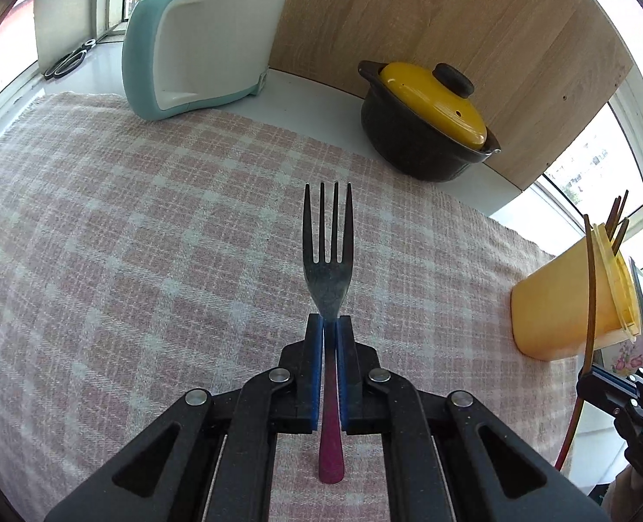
Seen from the camera, point [391, 244] lies at a depth of 23 cm.
The direct distance between point [391, 244] and point [144, 99] works out to 25 cm.
From the viewpoint of this photo, point [145, 171] is 18 cm away.
The segment joining point [387, 330] and point [477, 116] has a length of 25 cm.
The depth at point [477, 116] is 24 cm.
The depth at point [144, 99] is 16 cm.
